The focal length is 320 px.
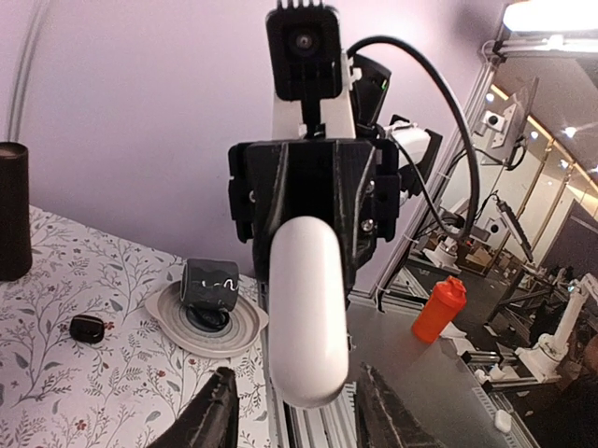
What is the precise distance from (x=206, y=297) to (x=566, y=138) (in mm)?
5062

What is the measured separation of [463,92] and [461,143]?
0.125 m

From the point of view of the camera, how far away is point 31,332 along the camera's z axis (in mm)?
323

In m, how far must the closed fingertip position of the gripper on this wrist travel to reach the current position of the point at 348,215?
0.063

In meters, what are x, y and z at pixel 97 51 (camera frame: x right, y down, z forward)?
(-0.420, -0.355, 0.521)

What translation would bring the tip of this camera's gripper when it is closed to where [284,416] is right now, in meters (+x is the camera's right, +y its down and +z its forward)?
(-0.017, 0.234, 0.307)

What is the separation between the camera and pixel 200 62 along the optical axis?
0.568m

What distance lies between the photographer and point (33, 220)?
0.527m

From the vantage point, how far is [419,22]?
0.580 metres

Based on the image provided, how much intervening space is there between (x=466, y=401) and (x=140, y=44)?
102.2 cm

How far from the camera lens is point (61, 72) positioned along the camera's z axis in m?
0.521

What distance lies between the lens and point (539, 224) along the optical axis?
4.015m

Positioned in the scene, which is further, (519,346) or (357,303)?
(519,346)

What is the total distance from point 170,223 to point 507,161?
2.464 feet

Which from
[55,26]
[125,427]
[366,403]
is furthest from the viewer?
[55,26]

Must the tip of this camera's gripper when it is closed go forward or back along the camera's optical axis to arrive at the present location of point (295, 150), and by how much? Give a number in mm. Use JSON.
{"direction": "forward", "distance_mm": 74}

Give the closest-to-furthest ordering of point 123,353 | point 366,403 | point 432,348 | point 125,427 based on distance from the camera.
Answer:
point 366,403 → point 125,427 → point 123,353 → point 432,348

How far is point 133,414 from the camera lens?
0.307 m

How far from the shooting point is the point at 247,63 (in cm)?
58.2

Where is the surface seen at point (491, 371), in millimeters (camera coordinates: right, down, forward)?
(522, 404, 674)

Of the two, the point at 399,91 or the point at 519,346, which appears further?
the point at 519,346

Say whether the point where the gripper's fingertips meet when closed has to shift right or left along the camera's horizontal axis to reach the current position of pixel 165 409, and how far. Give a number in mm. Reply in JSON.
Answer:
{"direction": "left", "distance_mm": 167}

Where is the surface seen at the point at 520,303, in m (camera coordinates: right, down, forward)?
(2.449, 0.920, 2.799)

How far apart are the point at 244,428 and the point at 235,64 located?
63.1cm

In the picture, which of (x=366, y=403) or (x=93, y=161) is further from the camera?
(x=93, y=161)

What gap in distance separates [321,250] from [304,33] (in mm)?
105

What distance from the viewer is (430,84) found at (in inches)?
25.22
